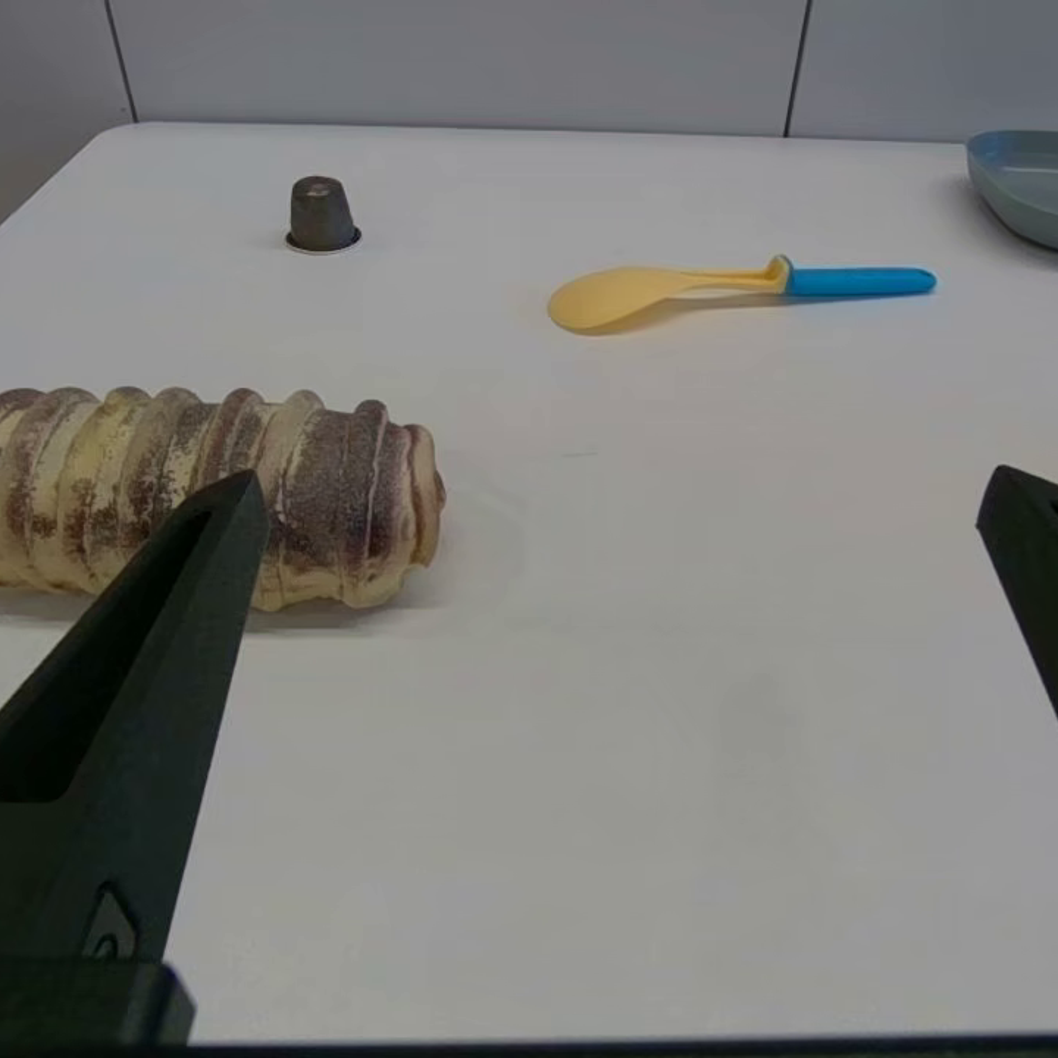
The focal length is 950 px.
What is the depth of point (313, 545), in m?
0.246
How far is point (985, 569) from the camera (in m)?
0.286
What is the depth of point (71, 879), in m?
0.067
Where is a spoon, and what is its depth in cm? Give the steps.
Pixel: (606, 296)
Edges: (548, 305), (887, 267)
Size in the image = √((887 − 548)² + (305 − 267)²) = 341 px
True size ≈ 15.3 cm
Distance = focal length × true size ÷ size in the image = 950 × 15.3 ÷ 341 = 42.6 cm
